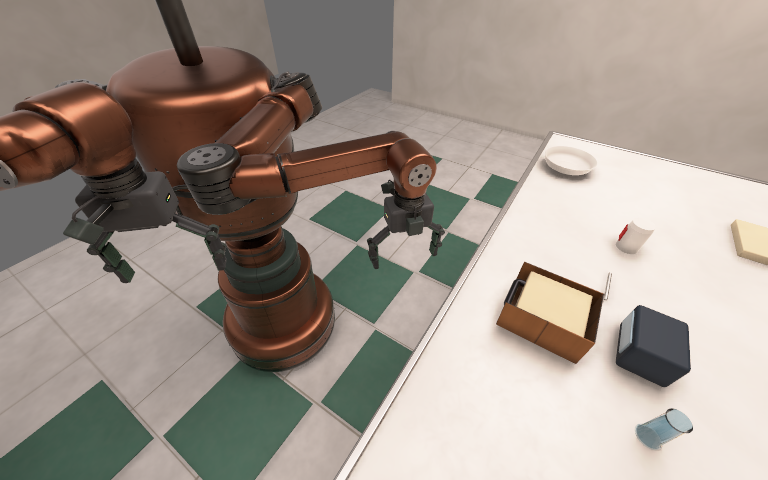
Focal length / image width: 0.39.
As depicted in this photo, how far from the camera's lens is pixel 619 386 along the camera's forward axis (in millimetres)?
622

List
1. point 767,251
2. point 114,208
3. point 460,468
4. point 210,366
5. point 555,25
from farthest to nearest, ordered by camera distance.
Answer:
point 555,25
point 210,366
point 767,251
point 460,468
point 114,208

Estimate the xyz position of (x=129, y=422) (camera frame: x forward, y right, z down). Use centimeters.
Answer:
(132.6, -106.3, 76.2)

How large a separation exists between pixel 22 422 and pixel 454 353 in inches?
73.40

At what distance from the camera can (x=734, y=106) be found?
2.37m

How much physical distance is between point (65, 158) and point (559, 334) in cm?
79.5

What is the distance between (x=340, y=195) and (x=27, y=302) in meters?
1.93

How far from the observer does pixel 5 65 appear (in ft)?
8.41

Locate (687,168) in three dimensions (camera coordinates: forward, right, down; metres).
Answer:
(1.219, 1.165, -0.275)

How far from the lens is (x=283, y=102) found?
73.3 cm

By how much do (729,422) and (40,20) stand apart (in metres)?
4.56

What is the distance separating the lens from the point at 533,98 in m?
3.07

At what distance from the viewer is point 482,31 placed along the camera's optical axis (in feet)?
9.78

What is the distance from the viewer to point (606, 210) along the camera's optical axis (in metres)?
1.03

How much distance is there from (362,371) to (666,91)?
3135 millimetres

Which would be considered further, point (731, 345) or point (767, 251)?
point (767, 251)

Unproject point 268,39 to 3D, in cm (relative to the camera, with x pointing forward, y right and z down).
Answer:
(437.8, -159.2, -276.4)

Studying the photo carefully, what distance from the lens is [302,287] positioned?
1.31 metres

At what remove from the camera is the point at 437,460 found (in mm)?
532

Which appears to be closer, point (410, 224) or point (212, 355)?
point (410, 224)

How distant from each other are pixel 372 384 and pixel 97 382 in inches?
49.47

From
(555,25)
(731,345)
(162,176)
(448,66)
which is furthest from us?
(448,66)

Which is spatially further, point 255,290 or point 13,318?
point 13,318
